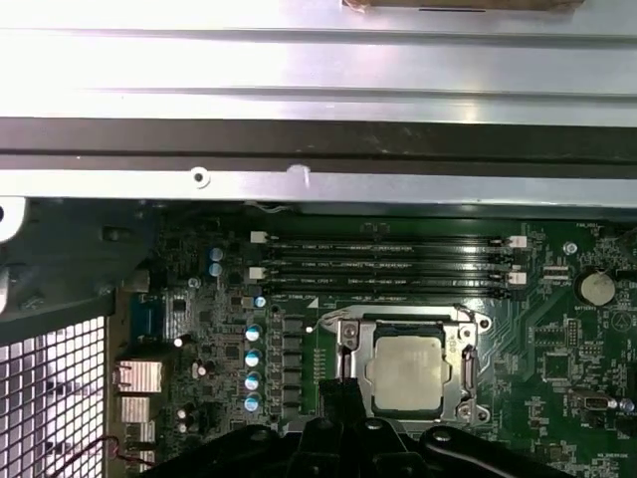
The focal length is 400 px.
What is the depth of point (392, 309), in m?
0.236
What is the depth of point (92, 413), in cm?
19.5
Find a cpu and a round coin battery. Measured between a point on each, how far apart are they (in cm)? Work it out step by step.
Cpu: at (408, 360), depth: about 22.9 cm
Round coin battery: at (595, 289), depth: about 23.2 cm
Gap in the image plane: about 11.9 cm
Depth gap = 23.2 - 22.9 = 0.3 cm
Straight-line distance = sqrt(gap in the image plane^2 + depth gap^2) = sqrt(11.9^2 + 0.3^2) = 11.9 cm
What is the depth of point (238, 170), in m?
0.090
